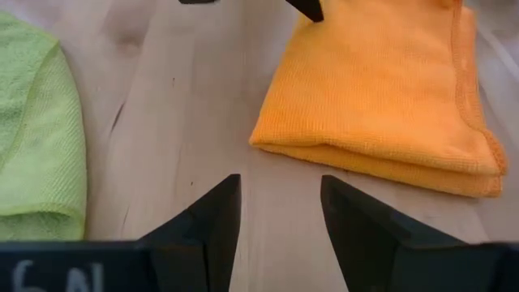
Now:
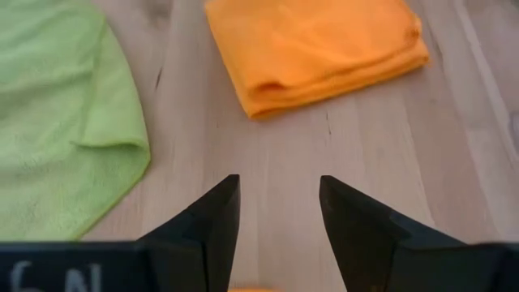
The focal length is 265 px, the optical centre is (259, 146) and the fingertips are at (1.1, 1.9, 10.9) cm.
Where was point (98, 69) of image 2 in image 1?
[33, 103]
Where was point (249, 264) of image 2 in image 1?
out of view
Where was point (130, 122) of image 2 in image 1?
[64, 180]
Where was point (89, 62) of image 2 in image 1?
[23, 95]
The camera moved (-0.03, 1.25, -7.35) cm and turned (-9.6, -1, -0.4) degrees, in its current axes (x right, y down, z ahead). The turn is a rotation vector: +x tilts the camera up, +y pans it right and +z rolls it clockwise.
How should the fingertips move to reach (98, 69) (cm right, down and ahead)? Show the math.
Match in image 1: (33, 103)
Lens distortion: small
Corrected for the turn = (33, 103) rotated by (9.6, 1, 0.4) degrees = (32, 55)
Shift in x = 32 - 98 = -66 px
Pixels from centre = 32 - 259 = -227 px
Depth = (focal length * move right - pixels from centre * move ahead) / shift = (265 * (-0.03) - (-227) * (-7.35)) / (-66) = (-7.95 - 1668.45) / (-66) = -1676.4 / (-66) = 25.4 cm
Right of the camera: about -15.6 cm
Down from the camera: about -7.6 cm
From the fingertips = (right, down, depth) - fingertips = (-15.6, -7.6, 25.4) - (1.1, 1.9, 10.9) = (-16.7, -9.5, 14.5) cm
Would the fingertips close on that exact spot? no
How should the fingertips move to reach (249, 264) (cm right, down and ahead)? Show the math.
Match in image 1: out of view, so can't triangulate
Depth by eye: about 20.0 cm
Right of the camera = (x - centre x) * depth / focal length = (249 - 259) * 20.0 / 265 = -0.8 cm
Down from the camera = (y - centre y) * depth / focal length = (264 - 146) * 20.0 / 265 = 8.9 cm
From the fingertips = (right, down, depth) - fingertips = (-0.8, 8.9, 20.0) - (1.1, 1.9, 10.9) = (-1.9, 7.0, 9.1) cm
Would the fingertips close on that exact spot? no
